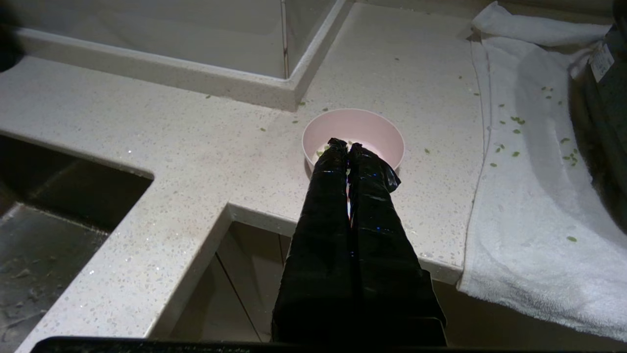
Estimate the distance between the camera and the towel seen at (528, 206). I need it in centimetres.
37.5 cm
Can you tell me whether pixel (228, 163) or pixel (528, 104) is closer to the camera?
Pixel (228, 163)
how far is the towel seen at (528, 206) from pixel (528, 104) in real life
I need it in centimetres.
20.2 cm
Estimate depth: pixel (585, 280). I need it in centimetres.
31.8 cm
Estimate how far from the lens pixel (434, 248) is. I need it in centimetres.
34.0 cm
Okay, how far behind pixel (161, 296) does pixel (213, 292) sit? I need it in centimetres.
13.3 cm
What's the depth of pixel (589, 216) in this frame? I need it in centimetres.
36.8 cm
